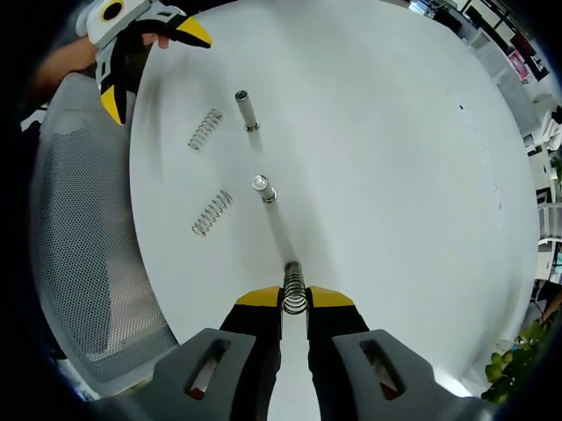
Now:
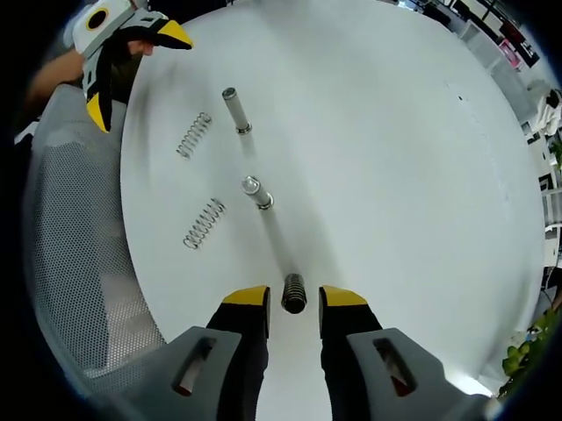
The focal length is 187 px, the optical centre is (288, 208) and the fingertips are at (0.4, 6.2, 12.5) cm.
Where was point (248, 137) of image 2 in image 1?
[255, 134]
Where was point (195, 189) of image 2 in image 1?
[204, 181]
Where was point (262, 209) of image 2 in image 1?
[267, 202]
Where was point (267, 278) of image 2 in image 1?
[268, 266]
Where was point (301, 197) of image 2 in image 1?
[303, 193]
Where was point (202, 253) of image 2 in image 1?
[208, 240]
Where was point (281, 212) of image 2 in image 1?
[283, 205]
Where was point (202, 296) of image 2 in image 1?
[206, 280]
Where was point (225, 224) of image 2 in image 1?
[231, 213]
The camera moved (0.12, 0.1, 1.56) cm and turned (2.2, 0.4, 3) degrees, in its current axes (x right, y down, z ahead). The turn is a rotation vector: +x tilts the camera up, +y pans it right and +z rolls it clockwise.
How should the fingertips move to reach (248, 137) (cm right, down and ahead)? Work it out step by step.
Same point in image 1: (255, 134)
Lens distortion: small
With the camera's turn undone = (255, 134) rotated by (-2.2, -0.4, -3) degrees = (251, 144)
Parallax in y = 144 - 137 = 7 px, too small to triangulate
Depth by eye ≈ 18.5 cm
Right of the camera ≈ -4.3 cm
Down from the camera ≈ -7.6 cm
From the fingertips = (right, down, depth) - fingertips = (-4.3, -7.6, 18.5) - (0.4, 6.2, 12.5) = (-4.7, -13.8, 6.0) cm
Between the fingers? no
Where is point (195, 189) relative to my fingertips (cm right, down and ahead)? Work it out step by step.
Same point in image 1: (204, 181)
Lens distortion: small
With the camera's turn undone = (204, 181) rotated by (-2.2, -0.4, -3) degrees = (202, 193)
Parallax in x = 202 - 195 = 7 px, too small to triangulate
Depth by eye ≈ 17.7 cm
Right of the camera ≈ -9.7 cm
Down from the camera ≈ -1.9 cm
From the fingertips = (right, down, depth) - fingertips = (-9.7, -1.9, 17.7) - (0.4, 6.2, 12.5) = (-10.1, -8.1, 5.2) cm
Between the fingers? no
